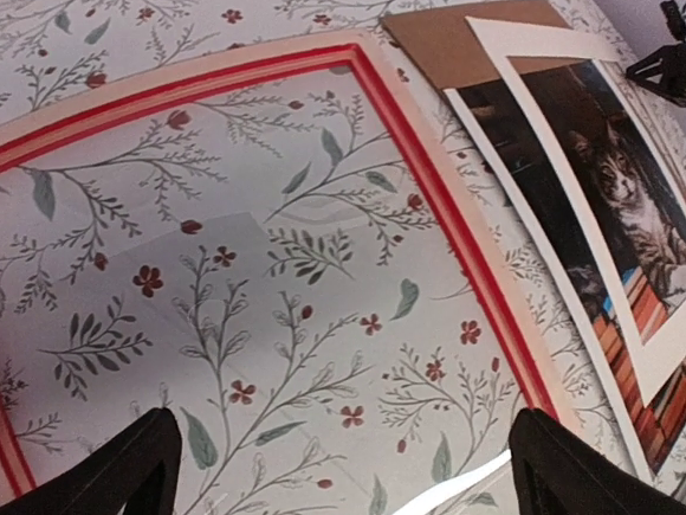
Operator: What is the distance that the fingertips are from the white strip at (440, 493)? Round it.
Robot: ~17 centimetres.
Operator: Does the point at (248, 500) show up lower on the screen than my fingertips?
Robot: Yes.
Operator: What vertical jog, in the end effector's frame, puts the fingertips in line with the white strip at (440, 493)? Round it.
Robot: Down: 14 centimetres.
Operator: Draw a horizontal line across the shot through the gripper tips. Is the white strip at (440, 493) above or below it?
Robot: Below.
